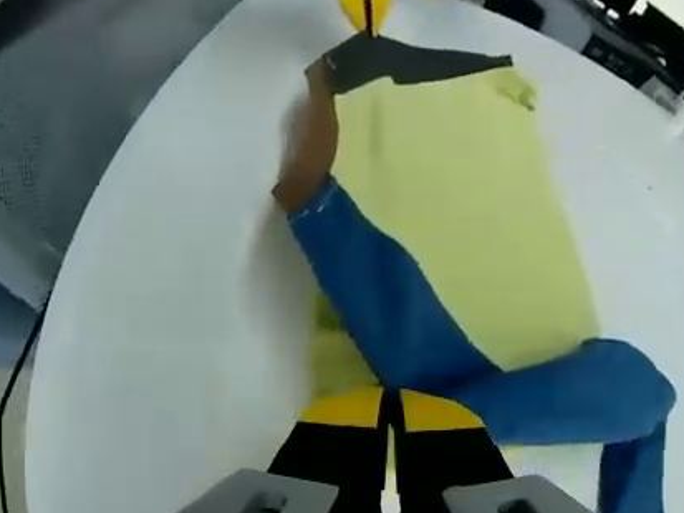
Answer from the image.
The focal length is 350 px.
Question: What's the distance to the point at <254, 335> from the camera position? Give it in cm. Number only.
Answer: 17.4

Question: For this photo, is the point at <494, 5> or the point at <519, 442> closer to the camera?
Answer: point at <519, 442>

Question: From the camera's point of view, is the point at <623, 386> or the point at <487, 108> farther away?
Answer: point at <487, 108>

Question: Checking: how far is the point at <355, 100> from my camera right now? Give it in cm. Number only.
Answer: 27.3

